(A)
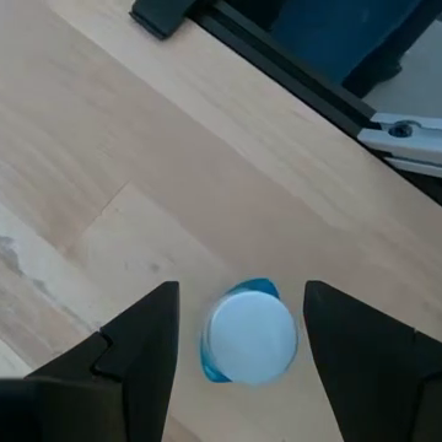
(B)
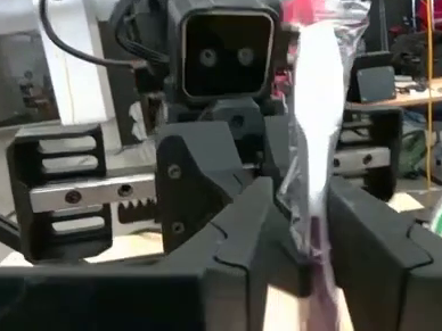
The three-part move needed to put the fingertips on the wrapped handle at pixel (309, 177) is 0.2 centimeters right, 0.7 centimeters up and 0.5 centimeters back.
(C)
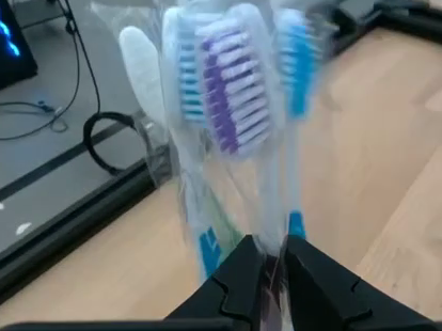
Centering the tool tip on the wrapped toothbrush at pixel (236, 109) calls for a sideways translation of 1.1 centimeters left.
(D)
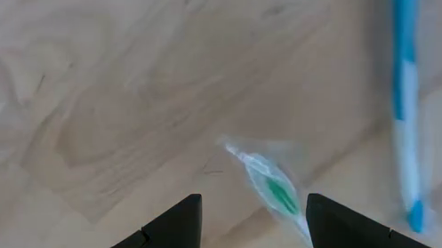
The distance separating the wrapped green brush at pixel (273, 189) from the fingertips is 2.5 centimeters.
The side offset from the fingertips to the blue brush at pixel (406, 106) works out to 6.2 centimeters right.
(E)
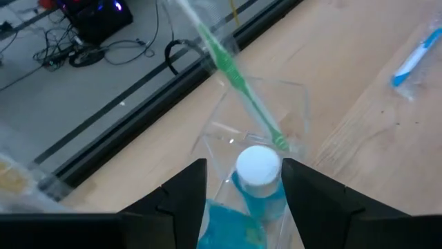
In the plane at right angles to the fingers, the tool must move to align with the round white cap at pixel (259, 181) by 0.7 centimeters right and 0.6 centimeters down.
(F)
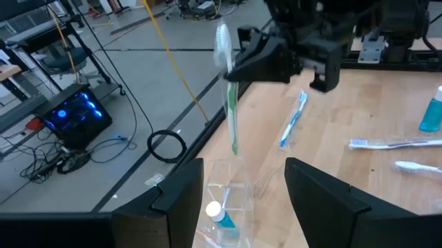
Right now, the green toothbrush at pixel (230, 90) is 19.2 centimeters from the gripper tips.
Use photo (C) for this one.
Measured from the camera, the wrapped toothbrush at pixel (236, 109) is 9.5 centimeters away.
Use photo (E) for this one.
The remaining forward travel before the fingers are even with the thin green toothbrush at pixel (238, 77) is 6.0 centimeters.
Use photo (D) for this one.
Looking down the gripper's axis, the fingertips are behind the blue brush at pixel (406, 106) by 1.7 centimeters.
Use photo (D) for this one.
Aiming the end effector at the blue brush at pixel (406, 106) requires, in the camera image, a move up.
